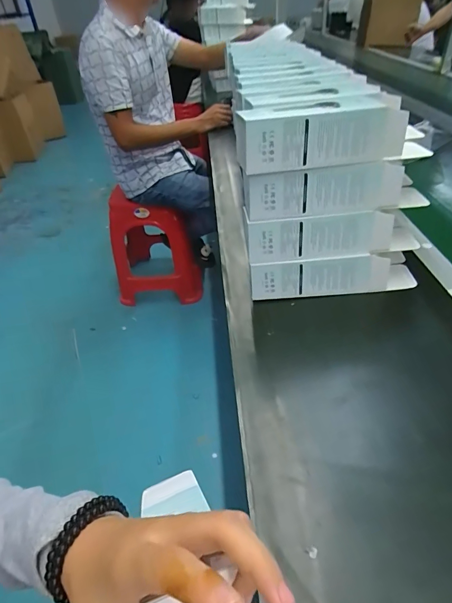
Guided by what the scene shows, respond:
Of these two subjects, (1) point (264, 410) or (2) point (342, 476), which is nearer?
(2) point (342, 476)

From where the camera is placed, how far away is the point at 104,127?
1.26 m

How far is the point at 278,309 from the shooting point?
1.721 feet

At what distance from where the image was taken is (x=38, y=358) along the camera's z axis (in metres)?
1.76

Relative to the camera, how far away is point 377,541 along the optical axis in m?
0.30

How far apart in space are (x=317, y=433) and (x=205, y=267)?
1.36m

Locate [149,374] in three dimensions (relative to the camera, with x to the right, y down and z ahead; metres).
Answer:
(-0.347, 0.331, 1.690)

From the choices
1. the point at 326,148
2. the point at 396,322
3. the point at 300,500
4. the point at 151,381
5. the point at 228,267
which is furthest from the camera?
the point at 151,381

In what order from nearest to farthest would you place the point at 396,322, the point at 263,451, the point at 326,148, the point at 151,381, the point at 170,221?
1. the point at 263,451
2. the point at 326,148
3. the point at 396,322
4. the point at 170,221
5. the point at 151,381

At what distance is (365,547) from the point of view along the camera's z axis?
29.6 centimetres

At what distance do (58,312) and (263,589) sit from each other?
1.75 m

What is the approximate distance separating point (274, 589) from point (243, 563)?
1.7 cm

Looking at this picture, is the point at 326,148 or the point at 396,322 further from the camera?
the point at 396,322

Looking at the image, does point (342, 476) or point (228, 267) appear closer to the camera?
point (342, 476)

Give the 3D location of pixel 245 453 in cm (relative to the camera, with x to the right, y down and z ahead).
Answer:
(1.9, 14.9, 36.4)

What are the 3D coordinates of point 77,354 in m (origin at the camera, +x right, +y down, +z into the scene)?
(-0.685, 0.243, 1.718)

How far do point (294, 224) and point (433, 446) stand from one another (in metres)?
0.28

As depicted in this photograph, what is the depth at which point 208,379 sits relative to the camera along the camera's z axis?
1619mm

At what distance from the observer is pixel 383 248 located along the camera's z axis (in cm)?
49.8

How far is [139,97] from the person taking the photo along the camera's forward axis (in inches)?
48.00

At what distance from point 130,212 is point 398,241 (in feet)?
3.85

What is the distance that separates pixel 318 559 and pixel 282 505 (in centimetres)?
4.7

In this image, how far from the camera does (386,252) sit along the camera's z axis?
0.51 m
